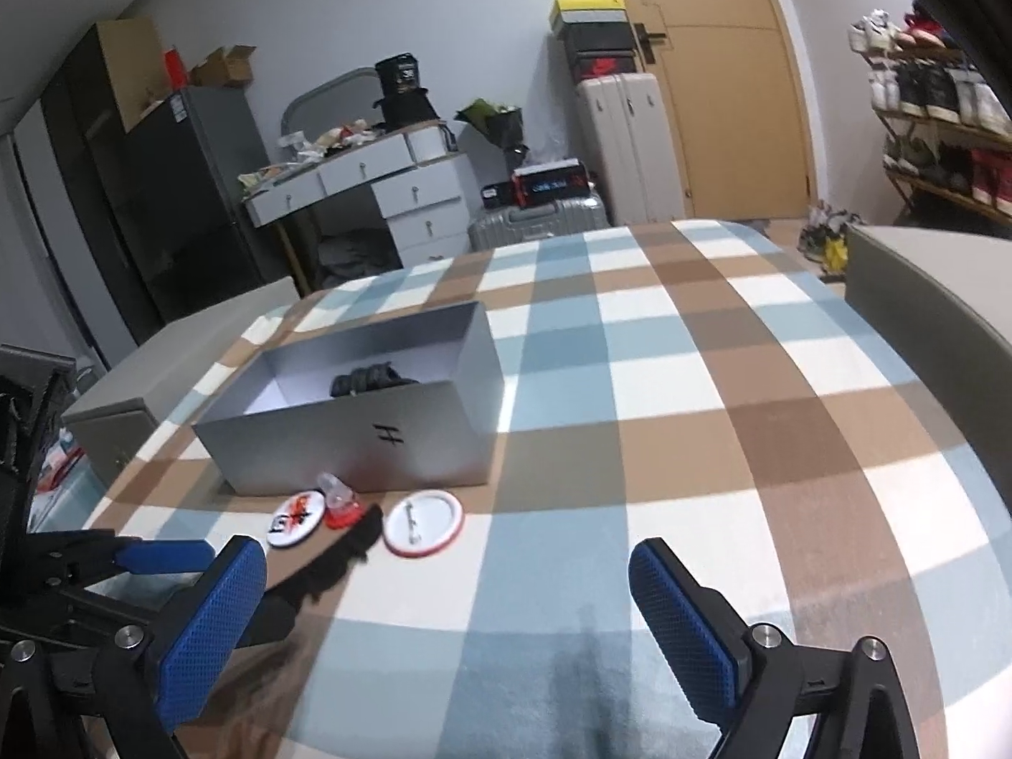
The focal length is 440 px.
Going straight from the round badge seen at (424, 521) to the grey box seen at (277, 427) covers 3.8 inches.
The estimated width of the round badge seen at (424, 521) is 1.6 inches.
